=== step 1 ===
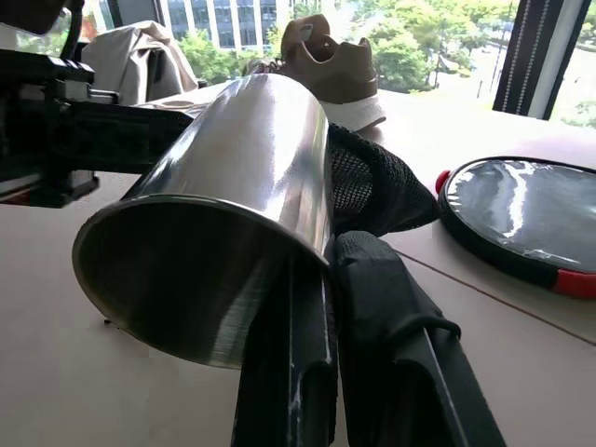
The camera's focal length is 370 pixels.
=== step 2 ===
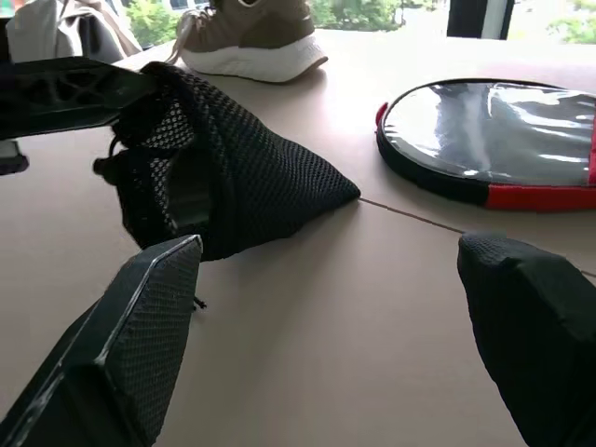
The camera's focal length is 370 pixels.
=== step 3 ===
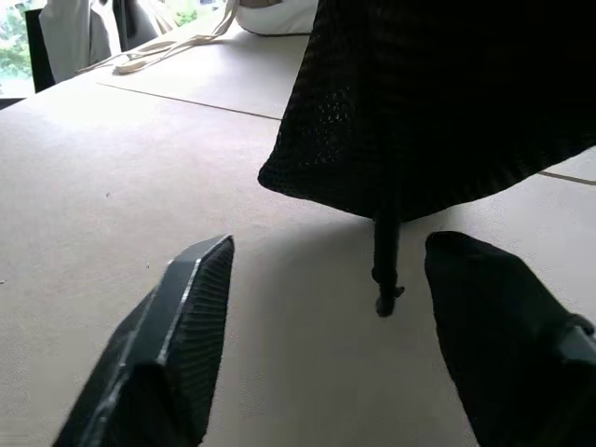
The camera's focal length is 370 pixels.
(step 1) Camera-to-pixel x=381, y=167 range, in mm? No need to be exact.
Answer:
155 millimeters.
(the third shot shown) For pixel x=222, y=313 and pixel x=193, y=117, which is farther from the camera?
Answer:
Pixel x=193, y=117.
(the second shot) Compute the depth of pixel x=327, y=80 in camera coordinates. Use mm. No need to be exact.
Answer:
It's about 441 millimeters away.
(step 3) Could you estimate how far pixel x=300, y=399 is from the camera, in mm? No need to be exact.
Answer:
About 92 millimeters.
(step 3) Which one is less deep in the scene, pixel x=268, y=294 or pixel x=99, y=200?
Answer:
Pixel x=268, y=294 is the nearer one.
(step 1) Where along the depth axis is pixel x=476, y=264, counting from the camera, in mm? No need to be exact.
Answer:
Pixel x=476, y=264 sits about 256 millimeters away.
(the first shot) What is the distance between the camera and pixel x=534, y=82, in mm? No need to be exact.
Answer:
The depth is 670 millimeters.
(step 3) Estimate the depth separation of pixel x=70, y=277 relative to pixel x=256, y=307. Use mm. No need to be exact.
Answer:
42 millimeters behind.
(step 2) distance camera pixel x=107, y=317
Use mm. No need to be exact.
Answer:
That's 61 millimeters.
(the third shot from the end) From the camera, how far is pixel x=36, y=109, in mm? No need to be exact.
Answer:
Somewhere near 136 millimeters.
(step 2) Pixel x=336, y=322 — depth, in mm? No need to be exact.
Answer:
I'd estimate 182 millimeters.
